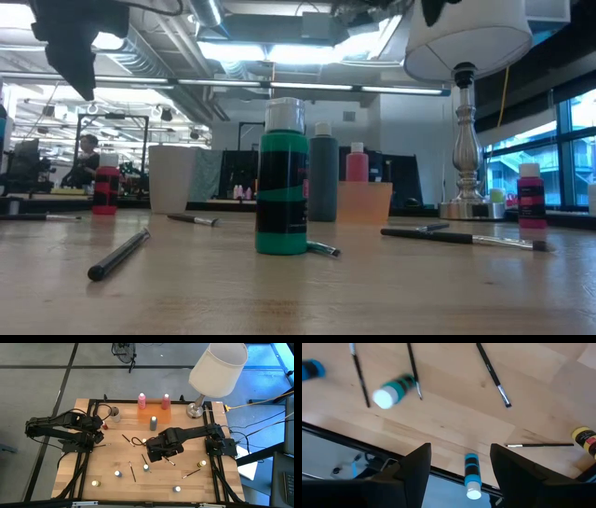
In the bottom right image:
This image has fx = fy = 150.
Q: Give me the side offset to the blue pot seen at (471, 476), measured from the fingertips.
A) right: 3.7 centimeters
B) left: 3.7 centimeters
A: A
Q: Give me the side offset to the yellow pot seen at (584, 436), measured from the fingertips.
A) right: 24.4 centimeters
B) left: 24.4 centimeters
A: A
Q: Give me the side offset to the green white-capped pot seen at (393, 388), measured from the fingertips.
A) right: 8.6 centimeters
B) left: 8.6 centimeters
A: B
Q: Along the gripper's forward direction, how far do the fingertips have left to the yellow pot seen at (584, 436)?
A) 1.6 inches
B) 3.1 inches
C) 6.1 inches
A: C
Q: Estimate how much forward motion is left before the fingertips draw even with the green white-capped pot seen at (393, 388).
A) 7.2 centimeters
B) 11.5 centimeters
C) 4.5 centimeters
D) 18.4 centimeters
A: B
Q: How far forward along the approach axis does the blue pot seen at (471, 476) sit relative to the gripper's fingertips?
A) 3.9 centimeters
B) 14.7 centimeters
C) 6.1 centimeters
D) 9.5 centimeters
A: B
